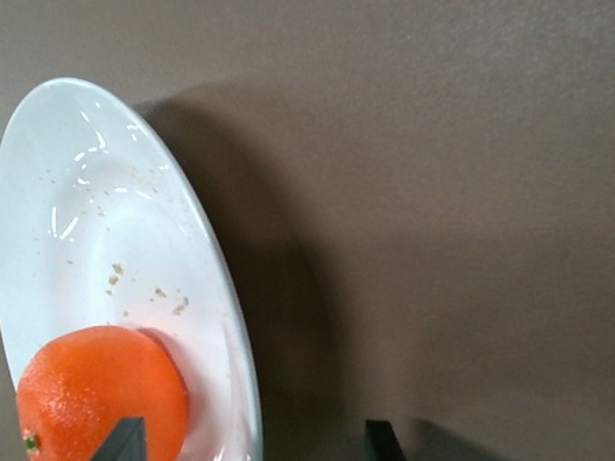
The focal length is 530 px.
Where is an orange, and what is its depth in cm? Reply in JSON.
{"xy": [96, 375], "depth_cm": 20.9}
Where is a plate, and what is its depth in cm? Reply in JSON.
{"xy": [105, 242], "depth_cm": 26.7}
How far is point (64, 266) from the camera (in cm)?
29.1
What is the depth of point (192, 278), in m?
0.215
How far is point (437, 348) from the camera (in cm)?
15.1
